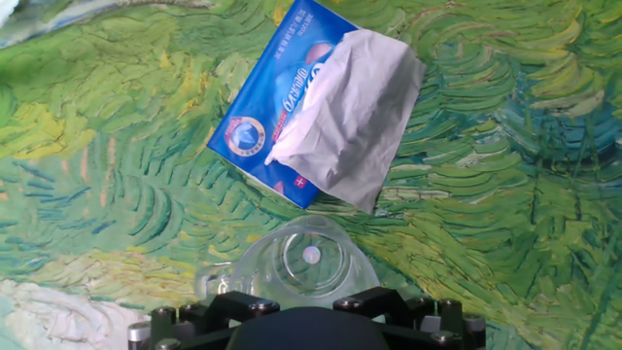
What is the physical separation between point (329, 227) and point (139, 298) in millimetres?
180

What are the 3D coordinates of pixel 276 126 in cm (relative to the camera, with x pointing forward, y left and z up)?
(33.8, 2.9, 3.4)

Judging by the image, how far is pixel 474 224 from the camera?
1.252ft

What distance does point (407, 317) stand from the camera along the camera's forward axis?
15.2cm

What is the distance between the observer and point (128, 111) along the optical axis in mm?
386

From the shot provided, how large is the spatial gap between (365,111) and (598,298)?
0.860 feet

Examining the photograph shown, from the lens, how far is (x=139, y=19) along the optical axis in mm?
383

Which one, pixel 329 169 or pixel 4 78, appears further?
pixel 4 78

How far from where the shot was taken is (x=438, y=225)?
1.255 ft

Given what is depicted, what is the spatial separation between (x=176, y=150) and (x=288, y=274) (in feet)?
0.482

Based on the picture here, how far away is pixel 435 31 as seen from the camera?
379mm

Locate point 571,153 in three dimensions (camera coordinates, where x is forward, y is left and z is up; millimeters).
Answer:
(379, -222, 15)

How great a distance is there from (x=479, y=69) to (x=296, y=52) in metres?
0.161

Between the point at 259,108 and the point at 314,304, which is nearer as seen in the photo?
the point at 259,108

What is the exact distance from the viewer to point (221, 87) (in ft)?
1.259

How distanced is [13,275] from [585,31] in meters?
0.544

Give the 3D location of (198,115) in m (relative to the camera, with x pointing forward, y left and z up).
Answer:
(0.385, 0.101, 0.049)

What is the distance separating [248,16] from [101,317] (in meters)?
0.294

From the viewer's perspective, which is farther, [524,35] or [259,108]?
[524,35]

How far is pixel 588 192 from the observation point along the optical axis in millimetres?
379

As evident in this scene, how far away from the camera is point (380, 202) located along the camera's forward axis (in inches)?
15.08
